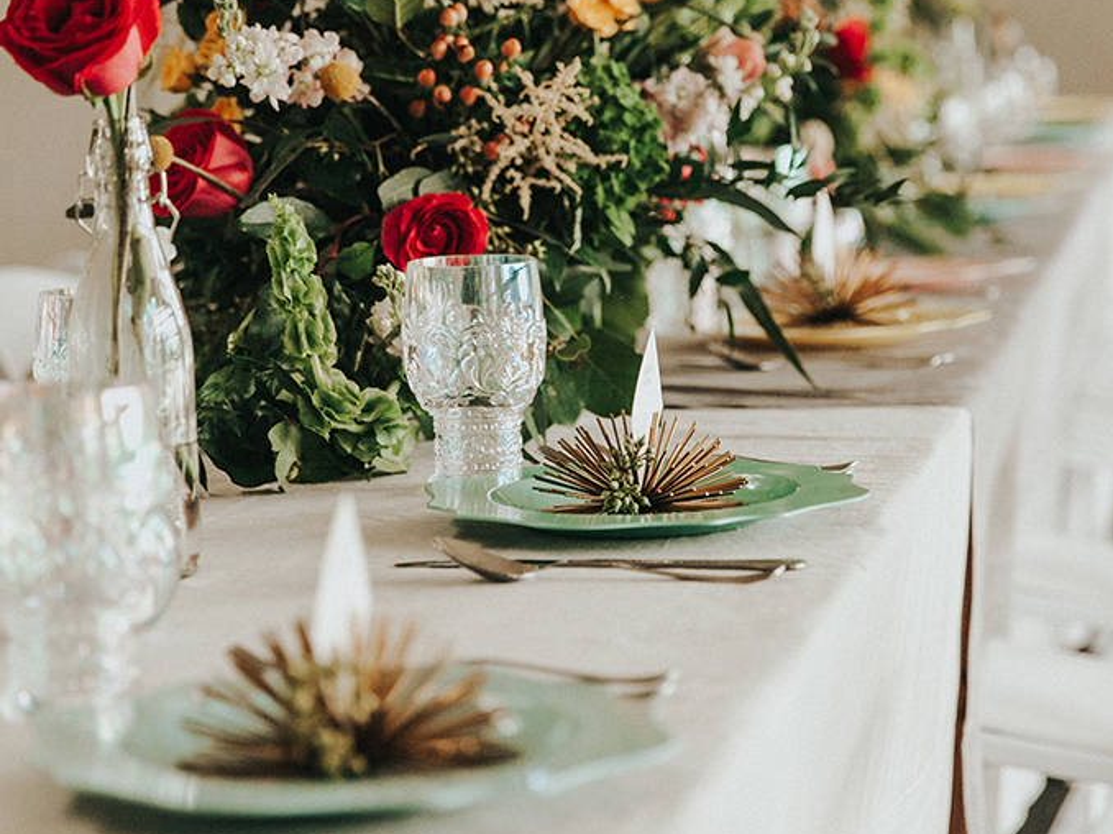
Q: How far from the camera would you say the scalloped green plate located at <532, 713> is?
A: 1.29 meters
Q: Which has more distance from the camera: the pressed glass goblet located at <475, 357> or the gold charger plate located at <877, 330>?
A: the gold charger plate
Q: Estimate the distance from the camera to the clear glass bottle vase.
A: 1.60 meters
